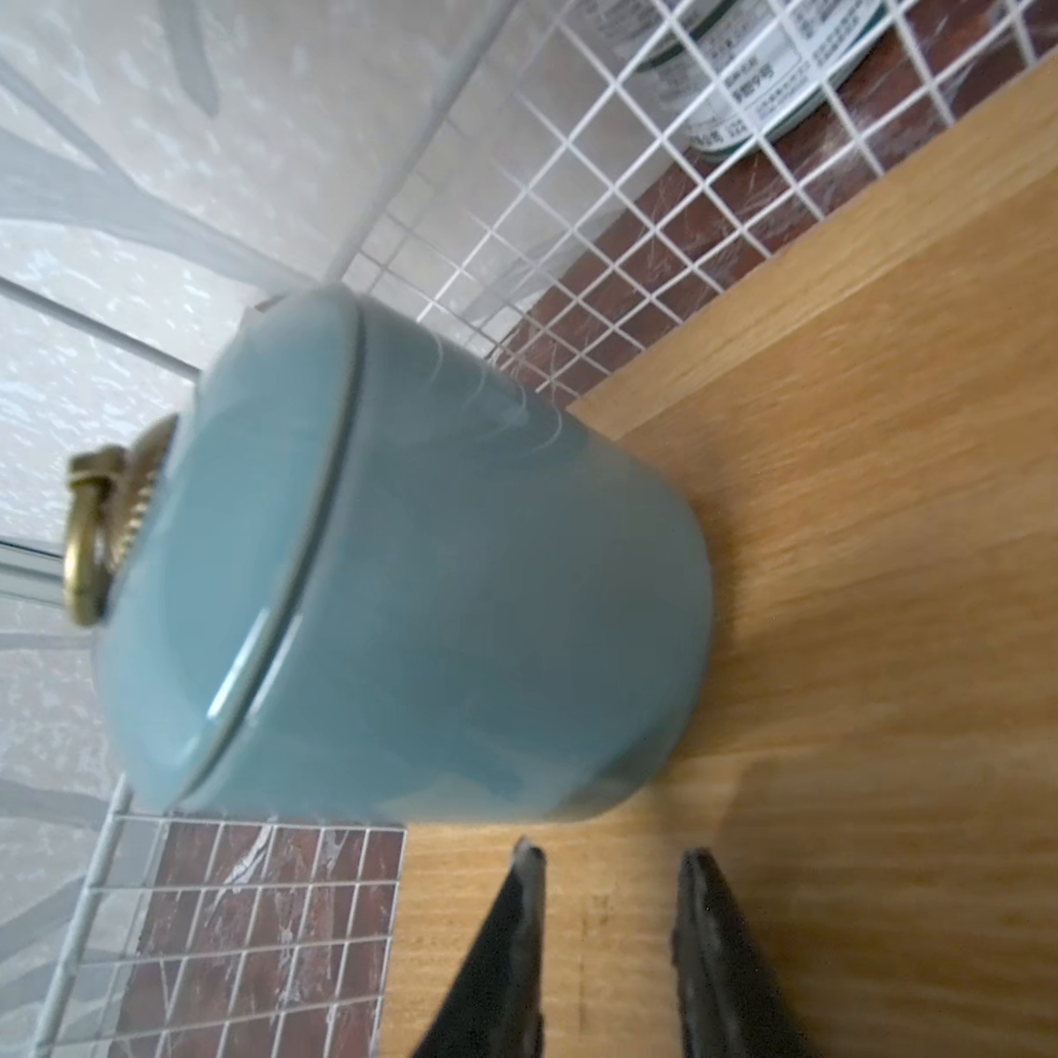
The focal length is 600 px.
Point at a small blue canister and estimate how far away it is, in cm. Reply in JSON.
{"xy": [390, 585], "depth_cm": 6.9}
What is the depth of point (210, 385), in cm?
8.0
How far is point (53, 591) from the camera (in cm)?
48.7
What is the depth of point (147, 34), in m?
0.203
